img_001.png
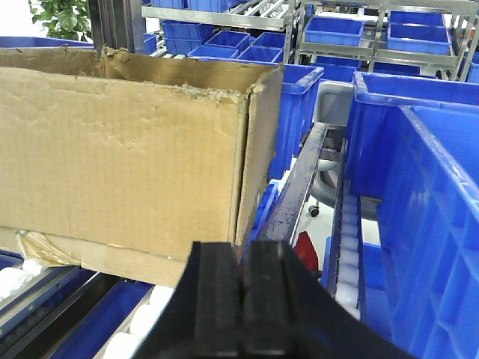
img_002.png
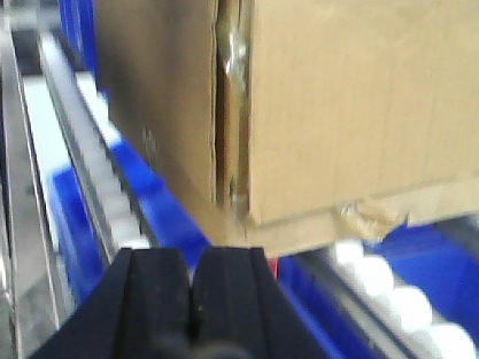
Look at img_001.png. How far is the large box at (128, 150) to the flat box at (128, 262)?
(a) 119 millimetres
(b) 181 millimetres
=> a
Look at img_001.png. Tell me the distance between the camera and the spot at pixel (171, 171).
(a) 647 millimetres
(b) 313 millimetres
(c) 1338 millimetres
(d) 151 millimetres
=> b
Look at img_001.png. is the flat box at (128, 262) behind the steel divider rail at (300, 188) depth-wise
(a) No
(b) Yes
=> a
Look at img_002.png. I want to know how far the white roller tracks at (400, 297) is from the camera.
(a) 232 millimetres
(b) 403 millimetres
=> b
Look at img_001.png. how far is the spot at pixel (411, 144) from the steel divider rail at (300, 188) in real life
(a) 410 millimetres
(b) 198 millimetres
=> b
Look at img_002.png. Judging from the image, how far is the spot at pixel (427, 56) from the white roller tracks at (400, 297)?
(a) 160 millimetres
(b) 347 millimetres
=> a
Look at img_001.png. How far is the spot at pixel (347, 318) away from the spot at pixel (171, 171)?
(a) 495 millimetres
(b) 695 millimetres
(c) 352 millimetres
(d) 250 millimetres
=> d
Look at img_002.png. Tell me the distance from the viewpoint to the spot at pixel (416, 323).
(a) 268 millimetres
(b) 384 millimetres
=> b
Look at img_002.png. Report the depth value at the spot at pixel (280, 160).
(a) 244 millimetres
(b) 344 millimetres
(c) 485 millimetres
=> b
